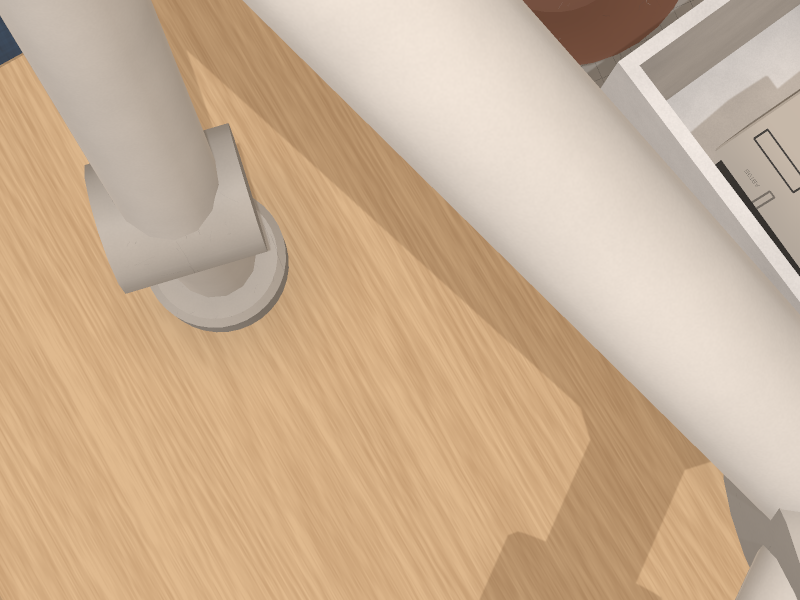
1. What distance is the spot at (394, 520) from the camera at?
0.703 m
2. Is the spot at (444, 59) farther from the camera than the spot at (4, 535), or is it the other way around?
the spot at (4, 535)
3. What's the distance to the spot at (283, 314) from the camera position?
0.713 m
